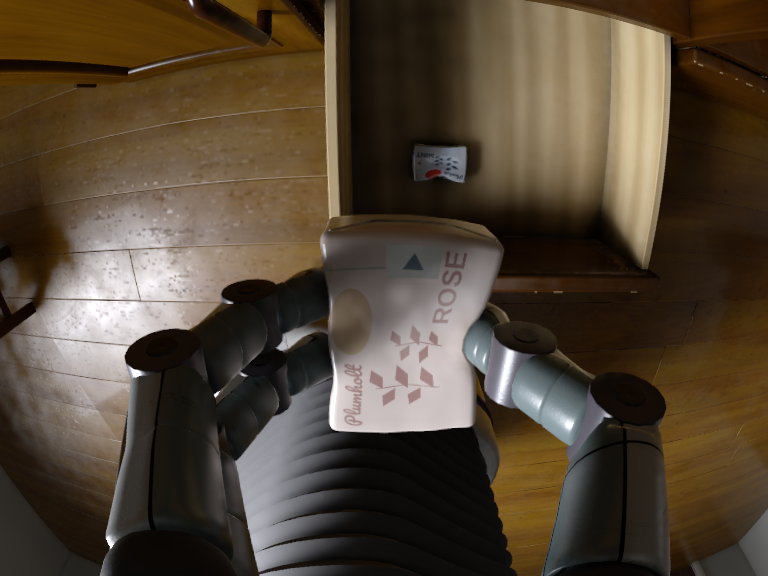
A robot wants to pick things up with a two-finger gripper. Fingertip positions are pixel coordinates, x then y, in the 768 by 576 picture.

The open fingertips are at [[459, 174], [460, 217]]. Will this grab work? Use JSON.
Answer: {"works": false, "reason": "finger_hits_object"}

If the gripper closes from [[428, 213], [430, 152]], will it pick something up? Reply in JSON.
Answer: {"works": false, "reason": "finger_hits_object"}

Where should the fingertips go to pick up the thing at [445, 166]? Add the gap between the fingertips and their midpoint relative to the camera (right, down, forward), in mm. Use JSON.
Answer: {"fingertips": [[438, 184], [439, 138]], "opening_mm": 65, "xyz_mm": [76, -175, 522]}

